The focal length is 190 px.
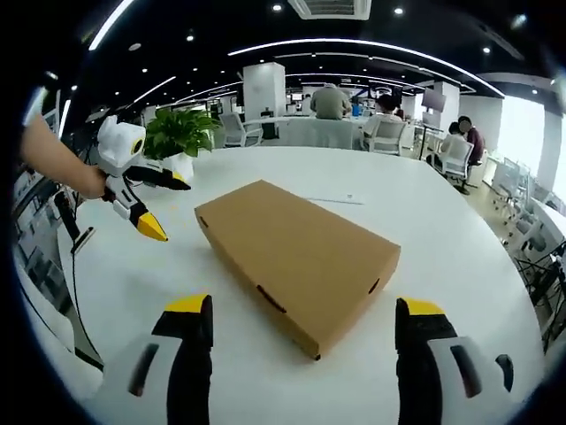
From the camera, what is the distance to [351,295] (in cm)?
15.7

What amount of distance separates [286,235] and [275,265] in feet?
0.162

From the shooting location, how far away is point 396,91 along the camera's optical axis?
2377 mm

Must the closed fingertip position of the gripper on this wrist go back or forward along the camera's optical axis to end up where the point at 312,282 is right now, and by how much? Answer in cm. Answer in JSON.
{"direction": "forward", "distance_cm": 4.5}

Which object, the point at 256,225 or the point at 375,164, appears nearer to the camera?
the point at 256,225

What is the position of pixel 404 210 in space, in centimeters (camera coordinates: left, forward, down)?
(-29.0, 44.5, -1.6)

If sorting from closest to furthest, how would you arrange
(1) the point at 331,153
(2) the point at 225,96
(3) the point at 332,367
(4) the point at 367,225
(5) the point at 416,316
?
(5) the point at 416,316 → (3) the point at 332,367 → (4) the point at 367,225 → (1) the point at 331,153 → (2) the point at 225,96

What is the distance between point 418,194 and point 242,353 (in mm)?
633

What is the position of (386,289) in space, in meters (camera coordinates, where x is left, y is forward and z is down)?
(-0.140, 0.254, 0.117)

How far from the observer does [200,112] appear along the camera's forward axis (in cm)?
58.8

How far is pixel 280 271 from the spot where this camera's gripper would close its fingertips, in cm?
6.4

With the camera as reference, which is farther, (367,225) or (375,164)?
(375,164)

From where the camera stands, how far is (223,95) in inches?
196.34

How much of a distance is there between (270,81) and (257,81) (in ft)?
1.173

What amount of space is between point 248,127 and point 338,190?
324.8 cm

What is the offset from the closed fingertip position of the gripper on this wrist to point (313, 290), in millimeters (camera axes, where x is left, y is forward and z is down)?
(-4, 36, 14)

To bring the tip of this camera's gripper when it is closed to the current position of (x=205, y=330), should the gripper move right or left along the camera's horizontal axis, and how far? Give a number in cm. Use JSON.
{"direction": "left", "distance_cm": 5.6}

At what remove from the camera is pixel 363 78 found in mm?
4603

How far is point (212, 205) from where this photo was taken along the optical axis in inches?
11.98

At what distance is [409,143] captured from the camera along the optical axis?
402.0 cm

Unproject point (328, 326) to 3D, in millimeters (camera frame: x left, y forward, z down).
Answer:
(-26, 133, 90)

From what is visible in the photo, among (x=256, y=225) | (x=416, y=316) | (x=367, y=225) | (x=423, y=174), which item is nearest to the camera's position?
(x=416, y=316)

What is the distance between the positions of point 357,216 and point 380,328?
27.3 cm

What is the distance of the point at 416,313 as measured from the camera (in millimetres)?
75

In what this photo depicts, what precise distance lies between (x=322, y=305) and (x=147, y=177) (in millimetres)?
334

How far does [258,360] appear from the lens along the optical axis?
174mm

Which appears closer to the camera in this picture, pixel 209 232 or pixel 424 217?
pixel 209 232
